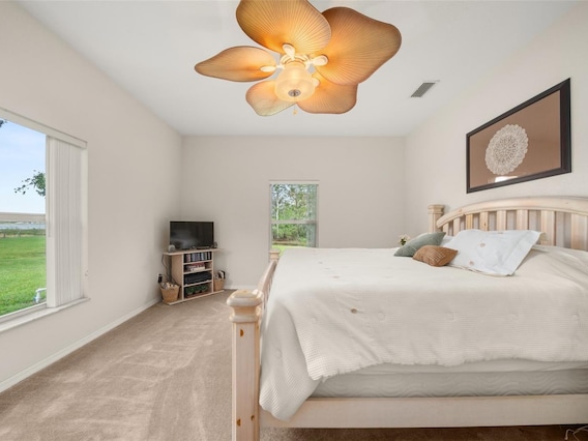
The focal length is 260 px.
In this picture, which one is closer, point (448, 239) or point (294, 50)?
point (294, 50)

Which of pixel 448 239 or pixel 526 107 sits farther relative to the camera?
pixel 448 239

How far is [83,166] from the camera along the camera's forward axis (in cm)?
244

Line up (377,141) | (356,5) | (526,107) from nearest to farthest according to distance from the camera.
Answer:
(356,5), (526,107), (377,141)

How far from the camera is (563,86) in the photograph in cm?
176

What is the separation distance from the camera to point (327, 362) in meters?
1.08

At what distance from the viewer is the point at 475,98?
8.68 feet

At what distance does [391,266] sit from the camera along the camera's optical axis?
190 centimetres

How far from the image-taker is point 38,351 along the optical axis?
197 cm

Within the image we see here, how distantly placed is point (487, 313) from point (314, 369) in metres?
0.82

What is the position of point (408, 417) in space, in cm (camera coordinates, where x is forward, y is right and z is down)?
(119, 52, 89)

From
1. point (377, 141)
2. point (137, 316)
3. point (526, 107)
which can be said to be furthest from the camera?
point (377, 141)

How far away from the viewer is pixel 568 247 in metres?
1.72

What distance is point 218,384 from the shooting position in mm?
1796

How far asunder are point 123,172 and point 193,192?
1.50m

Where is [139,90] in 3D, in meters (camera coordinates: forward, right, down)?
(2.93, -1.72, -1.44)

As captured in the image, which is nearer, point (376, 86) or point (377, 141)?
point (376, 86)

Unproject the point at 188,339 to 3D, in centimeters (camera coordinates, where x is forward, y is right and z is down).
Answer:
(250, -100, 113)

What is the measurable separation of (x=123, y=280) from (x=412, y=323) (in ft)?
9.98

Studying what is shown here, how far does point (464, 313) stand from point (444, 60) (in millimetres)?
2214

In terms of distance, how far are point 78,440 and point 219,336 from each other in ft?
4.14

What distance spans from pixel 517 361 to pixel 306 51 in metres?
1.83

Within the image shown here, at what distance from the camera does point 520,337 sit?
3.82 ft
